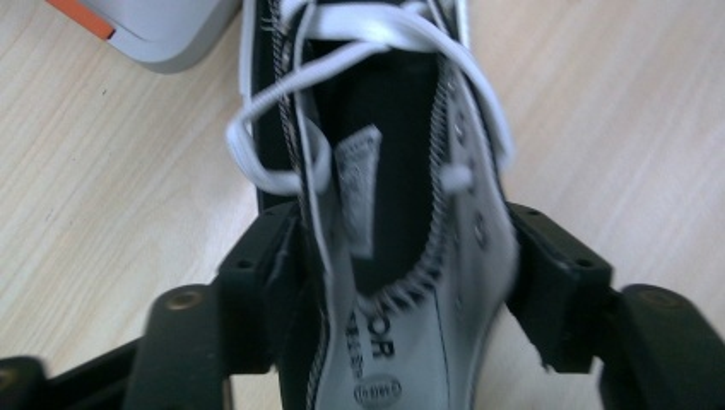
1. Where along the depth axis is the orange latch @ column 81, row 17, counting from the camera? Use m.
0.154
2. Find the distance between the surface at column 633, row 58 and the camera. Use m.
0.166
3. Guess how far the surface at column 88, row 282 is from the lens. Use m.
0.169
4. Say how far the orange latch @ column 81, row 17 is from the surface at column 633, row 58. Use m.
0.241
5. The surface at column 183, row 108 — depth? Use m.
0.170
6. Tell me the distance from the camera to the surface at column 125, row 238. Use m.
0.169
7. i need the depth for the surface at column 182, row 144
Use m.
0.169
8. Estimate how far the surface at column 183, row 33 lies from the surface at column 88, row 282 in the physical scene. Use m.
0.121
